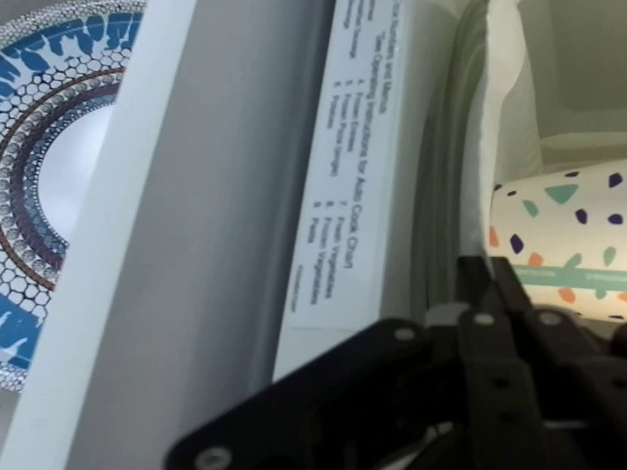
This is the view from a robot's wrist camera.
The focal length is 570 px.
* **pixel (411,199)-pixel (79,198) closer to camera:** Pixel (411,199)
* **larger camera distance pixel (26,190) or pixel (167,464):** Pixel (26,190)
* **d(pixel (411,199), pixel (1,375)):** 45.8 cm
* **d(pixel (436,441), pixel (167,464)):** 4.2 cm
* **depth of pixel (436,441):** 9.2 cm
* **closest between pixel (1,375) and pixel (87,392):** Pixel (87,392)
